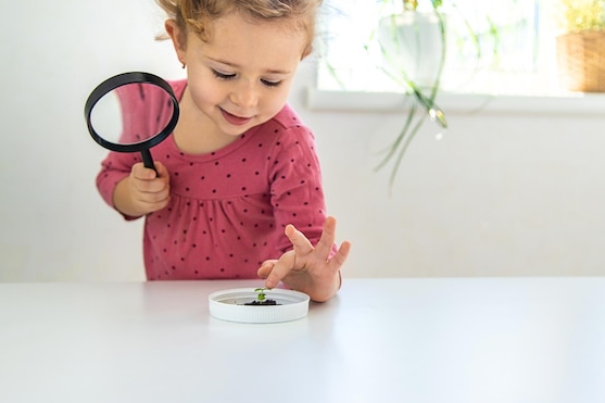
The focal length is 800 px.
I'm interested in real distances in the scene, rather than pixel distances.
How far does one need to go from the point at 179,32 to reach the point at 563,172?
1122mm

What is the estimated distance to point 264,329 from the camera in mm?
854

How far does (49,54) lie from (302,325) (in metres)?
1.01

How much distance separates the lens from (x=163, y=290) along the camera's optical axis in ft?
3.61

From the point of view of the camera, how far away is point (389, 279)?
1.21m

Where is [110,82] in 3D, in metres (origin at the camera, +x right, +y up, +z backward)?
(-0.24, 0.15, -1.01)

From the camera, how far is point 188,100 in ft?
4.51

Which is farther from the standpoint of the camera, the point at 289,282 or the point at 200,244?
the point at 200,244

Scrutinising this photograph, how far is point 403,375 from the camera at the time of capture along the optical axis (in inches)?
26.4

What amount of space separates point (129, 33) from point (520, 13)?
3.23ft

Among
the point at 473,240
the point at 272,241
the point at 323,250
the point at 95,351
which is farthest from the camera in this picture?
the point at 473,240

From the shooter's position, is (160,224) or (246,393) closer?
(246,393)

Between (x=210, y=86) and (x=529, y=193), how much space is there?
1.05 metres

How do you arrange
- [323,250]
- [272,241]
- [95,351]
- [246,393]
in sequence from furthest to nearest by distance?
[272,241], [323,250], [95,351], [246,393]

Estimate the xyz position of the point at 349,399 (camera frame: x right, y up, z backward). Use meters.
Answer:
(0.04, -0.15, -0.60)

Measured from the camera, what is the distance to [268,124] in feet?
4.28

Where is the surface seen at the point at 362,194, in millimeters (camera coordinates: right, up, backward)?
(136, 15, -1821)

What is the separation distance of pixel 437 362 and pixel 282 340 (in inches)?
6.4

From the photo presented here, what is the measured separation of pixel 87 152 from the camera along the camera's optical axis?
1.67 m

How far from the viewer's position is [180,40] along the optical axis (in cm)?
117

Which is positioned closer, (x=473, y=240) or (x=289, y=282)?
(x=289, y=282)

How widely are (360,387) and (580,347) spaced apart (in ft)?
0.91

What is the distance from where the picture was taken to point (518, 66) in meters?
2.07
